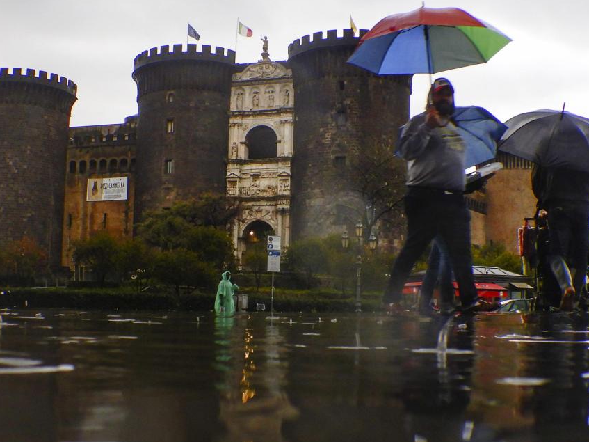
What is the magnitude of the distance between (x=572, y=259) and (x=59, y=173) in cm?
5892

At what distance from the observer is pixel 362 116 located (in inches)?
2172

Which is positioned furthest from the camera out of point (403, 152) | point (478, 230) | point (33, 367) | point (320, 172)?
point (478, 230)

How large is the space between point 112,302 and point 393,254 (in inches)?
1011

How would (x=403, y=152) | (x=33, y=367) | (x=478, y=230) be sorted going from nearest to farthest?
1. (x=33, y=367)
2. (x=403, y=152)
3. (x=478, y=230)

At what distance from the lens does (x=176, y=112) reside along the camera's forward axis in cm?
5825

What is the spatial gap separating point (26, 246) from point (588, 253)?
53606 millimetres

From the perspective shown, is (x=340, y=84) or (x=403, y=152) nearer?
(x=403, y=152)

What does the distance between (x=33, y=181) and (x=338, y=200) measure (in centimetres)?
2377

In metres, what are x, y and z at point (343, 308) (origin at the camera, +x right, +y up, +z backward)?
(2.02, -3.65, -34.15)

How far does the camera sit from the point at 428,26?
345 inches

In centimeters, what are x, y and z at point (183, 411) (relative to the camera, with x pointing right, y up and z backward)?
(-30, -51, -218)

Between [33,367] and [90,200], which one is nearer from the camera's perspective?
[33,367]

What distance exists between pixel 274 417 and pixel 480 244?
246 feet

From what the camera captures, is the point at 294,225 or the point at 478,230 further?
the point at 478,230

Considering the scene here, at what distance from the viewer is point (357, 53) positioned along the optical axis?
8832 millimetres

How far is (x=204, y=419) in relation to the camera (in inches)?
81.1

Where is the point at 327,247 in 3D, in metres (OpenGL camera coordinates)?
(1.85, -1.50, -46.61)

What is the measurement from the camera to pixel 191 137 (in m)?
58.2

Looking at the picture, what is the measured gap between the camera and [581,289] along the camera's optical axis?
9.80 metres

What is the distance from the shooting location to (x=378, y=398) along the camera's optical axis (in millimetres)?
2514

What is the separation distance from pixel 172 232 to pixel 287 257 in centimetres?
755

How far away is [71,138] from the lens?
6566cm
